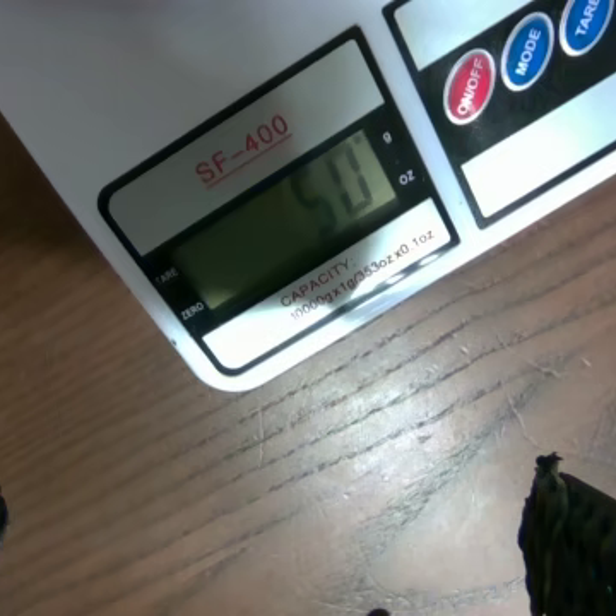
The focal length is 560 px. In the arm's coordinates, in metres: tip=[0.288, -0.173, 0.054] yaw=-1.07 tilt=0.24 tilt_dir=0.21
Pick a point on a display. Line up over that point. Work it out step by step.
Display: at (269, 240)
Spot straight below the gripper: (249, 394)
Error right in the image ≈ 0.005 m
Error up in the image ≈ 0.040 m
Image right, in the arm's axes = (cos(yaw), sin(yaw)) = (cos(-1.07), sin(-1.07)) = (0.480, -0.877)
Image up, in the arm's axes = (-sin(yaw), cos(yaw)) = (0.877, 0.480)
Move = error right × image right + error up × image up = 0.005 × (0.480, -0.877) + 0.040 × (0.877, 0.480) = (0.037, 0.015) m
New position = tip + move = (0.288, -0.173) + (0.037, 0.015) = (0.325, -0.158) m
Distance to move = √(0.037² + 0.015²) = 0.040 m
Lined up before moving (within 0.02 m)? 0.040 ≥ 0.02, so no
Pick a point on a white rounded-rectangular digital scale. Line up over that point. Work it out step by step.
White rounded-rectangular digital scale: at (295, 148)
Spot straight below the gripper: (249, 394)
Error right in the image ≈ 0.009 m
Error up in the image ≈ 0.061 m
Image right, in the arm's axes = (cos(yaw), sin(yaw)) = (cos(-1.07), sin(-1.07)) = (0.480, -0.877)
Image up, in the arm's axes = (-sin(yaw), cos(yaw)) = (0.877, 0.480)
Move = error right × image right + error up × image up = 0.009 × (0.480, -0.877) + 0.061 × (0.877, 0.480) = (0.058, 0.021) m
New position = tip + move = (0.288, -0.173) + (0.058, 0.021) = (0.346, -0.152) m
Distance to move = √(0.058² + 0.021²) = 0.062 m
Lined up before moving (within 0.02 m)? 0.062 ≥ 0.02, so no
